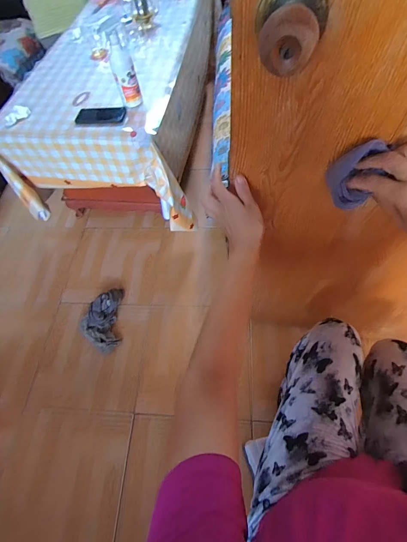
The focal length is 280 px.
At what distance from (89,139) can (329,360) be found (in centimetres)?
89.1

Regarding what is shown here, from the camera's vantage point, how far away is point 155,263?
49.02 inches

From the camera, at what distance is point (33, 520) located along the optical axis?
2.846ft

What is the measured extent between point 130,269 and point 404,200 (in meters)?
1.036

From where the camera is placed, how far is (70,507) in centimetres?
88.1

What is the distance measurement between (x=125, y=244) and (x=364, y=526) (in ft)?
4.018

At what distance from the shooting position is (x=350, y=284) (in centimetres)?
70.7

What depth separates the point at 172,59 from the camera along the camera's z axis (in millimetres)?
1043

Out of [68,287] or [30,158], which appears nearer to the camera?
[30,158]

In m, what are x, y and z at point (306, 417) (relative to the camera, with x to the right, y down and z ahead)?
(0.196, 0.279, 0.535)

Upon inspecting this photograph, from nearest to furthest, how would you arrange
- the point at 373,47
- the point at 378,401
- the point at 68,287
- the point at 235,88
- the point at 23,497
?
1. the point at 373,47
2. the point at 235,88
3. the point at 378,401
4. the point at 23,497
5. the point at 68,287

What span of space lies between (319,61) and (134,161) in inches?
27.34

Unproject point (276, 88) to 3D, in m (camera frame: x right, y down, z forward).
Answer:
(0.094, -0.233, 0.359)

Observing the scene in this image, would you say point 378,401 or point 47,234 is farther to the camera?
point 47,234

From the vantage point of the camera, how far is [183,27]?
45.21 inches

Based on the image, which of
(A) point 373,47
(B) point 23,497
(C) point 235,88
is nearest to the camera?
(A) point 373,47

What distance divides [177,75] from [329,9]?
868mm

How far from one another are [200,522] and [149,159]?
90.4 cm

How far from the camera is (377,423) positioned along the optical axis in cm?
58.1

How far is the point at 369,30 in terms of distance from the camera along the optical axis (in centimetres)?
29.4

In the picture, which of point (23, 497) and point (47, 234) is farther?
point (47, 234)

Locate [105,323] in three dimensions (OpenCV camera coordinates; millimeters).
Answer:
(-374, 200, 1075)

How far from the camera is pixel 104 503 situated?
838mm
